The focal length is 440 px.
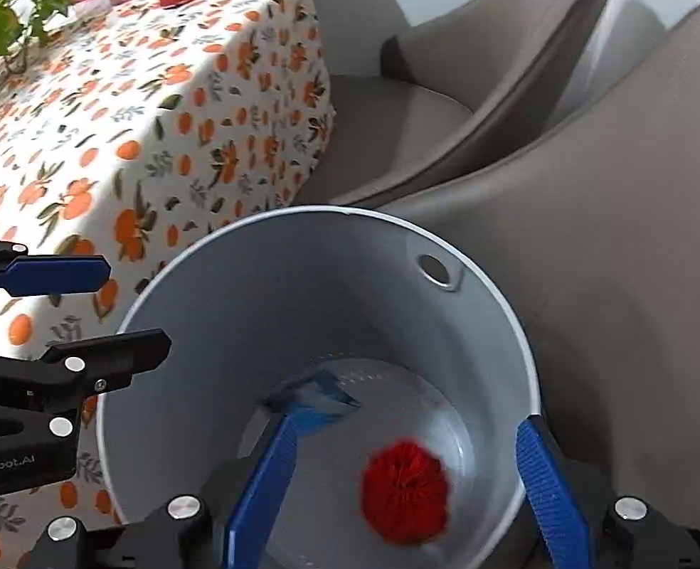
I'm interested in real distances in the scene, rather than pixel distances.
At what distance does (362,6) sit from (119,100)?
2.075 ft

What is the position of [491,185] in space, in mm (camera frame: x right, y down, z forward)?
(133, -96, 397)

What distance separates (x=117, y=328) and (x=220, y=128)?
22.2 centimetres

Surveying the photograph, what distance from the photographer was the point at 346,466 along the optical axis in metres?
0.419

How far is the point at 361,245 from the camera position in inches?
10.65

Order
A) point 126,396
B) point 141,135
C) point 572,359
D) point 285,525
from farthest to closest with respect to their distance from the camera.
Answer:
point 285,525
point 572,359
point 141,135
point 126,396

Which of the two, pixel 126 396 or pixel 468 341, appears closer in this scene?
pixel 126 396

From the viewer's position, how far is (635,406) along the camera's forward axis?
0.259 meters

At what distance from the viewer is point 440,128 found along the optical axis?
704 mm

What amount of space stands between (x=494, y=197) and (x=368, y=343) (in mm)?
186

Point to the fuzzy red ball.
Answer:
[405,491]

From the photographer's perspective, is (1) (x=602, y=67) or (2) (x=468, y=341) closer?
(2) (x=468, y=341)

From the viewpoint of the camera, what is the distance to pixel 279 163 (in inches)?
23.02

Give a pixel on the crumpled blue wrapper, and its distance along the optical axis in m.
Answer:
[312, 400], 0.444 m

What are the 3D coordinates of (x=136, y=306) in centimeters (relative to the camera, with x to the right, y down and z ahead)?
(-12.1, 1.1, 22.6)

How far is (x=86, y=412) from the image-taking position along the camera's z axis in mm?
277

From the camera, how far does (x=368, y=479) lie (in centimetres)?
38.3

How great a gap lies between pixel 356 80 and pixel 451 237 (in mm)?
537

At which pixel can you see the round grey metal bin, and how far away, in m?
(336,276), 0.304 m

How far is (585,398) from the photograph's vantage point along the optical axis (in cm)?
32.6
